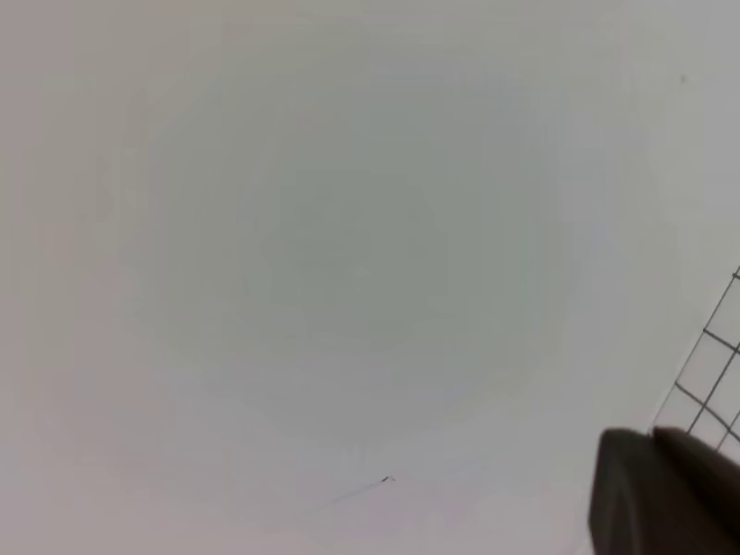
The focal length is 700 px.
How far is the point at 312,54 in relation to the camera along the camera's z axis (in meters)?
0.36

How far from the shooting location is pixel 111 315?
387mm

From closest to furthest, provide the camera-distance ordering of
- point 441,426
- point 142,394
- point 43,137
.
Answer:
1. point 43,137
2. point 142,394
3. point 441,426

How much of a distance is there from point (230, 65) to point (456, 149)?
0.13 metres

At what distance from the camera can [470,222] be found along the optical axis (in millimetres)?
427

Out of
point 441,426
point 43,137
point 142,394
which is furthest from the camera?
point 441,426

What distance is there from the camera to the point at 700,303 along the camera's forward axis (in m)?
0.51

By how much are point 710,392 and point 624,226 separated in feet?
0.49

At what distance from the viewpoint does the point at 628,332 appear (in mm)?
497

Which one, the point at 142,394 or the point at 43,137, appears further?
the point at 142,394

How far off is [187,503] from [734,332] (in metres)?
0.40

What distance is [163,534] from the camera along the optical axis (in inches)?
17.87

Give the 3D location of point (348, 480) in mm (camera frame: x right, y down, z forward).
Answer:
(-6, 124, 479)

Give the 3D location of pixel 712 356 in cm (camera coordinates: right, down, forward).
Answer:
(26.3, 4.3, 52.5)

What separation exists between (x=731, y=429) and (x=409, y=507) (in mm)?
223

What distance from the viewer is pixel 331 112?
1.228 ft

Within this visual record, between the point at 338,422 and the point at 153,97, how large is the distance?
229 mm

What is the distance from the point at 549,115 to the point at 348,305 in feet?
0.54

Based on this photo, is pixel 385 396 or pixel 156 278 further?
pixel 385 396

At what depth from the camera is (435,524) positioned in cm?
51.8

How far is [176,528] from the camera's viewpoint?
1.493 ft

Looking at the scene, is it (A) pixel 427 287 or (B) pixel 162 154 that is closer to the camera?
(B) pixel 162 154

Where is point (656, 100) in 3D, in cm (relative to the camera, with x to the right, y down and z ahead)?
(18.0, -12.0, 42.9)
